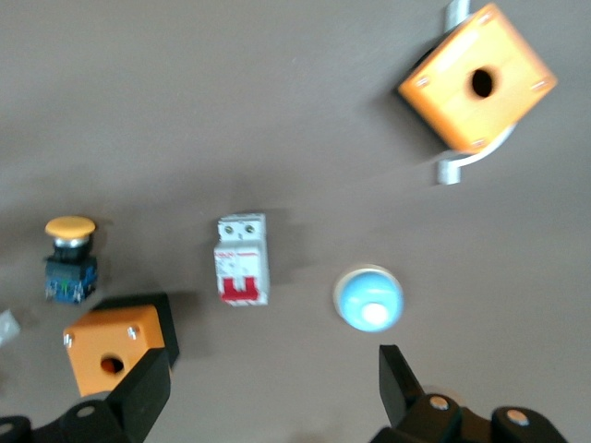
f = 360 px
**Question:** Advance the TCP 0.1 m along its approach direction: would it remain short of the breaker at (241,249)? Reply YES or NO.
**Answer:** YES

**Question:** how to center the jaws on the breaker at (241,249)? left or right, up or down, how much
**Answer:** left by 0.03 m, up by 0.02 m

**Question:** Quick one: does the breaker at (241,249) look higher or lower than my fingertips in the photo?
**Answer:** higher

